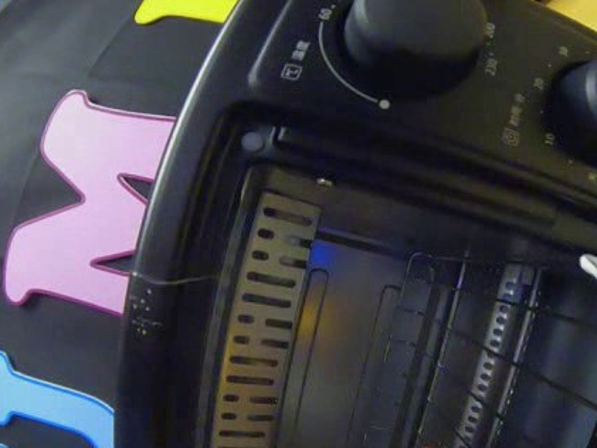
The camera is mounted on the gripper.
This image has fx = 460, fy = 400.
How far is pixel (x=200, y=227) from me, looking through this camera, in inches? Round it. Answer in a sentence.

Measured from the camera, pixel (x=200, y=227) is 4 in away.

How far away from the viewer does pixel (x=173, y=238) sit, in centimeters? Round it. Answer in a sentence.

The z-distance from the camera to pixel (x=173, y=238) is 10 cm.

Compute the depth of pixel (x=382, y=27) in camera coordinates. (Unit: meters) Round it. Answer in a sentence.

The distance between the lens and pixel (x=382, y=27) is 0.10 m.

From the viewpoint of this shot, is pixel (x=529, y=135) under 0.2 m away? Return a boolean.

True

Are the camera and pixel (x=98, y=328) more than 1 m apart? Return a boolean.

False

